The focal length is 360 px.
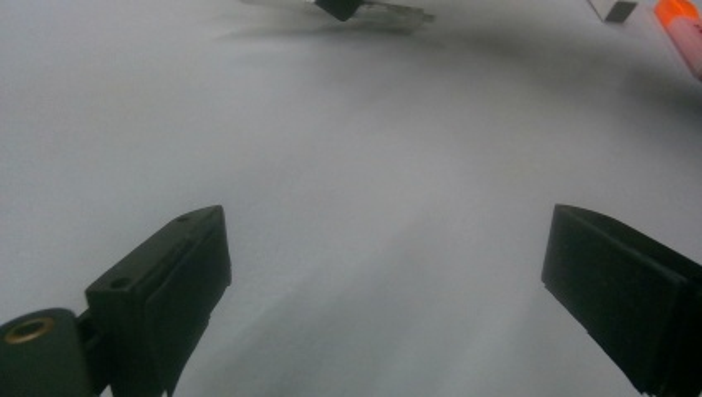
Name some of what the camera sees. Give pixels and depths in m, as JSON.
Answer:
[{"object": "orange marker", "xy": [681, 32], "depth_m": 0.302}]

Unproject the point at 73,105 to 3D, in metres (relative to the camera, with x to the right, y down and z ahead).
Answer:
(-0.141, -0.048, 0.181)

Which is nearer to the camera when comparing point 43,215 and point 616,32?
point 43,215

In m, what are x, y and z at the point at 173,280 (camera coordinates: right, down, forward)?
(-0.033, 0.015, 0.067)

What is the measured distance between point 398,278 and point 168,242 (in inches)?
3.67

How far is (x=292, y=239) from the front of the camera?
5.88 inches

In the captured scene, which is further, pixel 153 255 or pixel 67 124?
pixel 67 124

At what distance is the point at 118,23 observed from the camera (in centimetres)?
22.9

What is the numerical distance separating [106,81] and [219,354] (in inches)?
6.47

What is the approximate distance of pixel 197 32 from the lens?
234mm

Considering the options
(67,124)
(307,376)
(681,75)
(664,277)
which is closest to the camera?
(664,277)

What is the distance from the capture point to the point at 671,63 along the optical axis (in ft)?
0.924

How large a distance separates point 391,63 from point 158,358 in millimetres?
218

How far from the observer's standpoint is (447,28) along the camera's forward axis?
27.4 centimetres

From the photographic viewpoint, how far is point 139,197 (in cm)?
15.3

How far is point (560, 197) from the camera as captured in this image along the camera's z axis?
18.1 cm

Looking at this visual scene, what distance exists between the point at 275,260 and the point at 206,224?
0.062m

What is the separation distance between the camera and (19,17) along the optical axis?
0.723 feet
